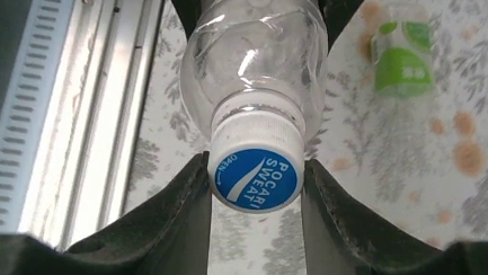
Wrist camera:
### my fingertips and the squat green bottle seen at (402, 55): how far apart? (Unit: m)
0.370 m

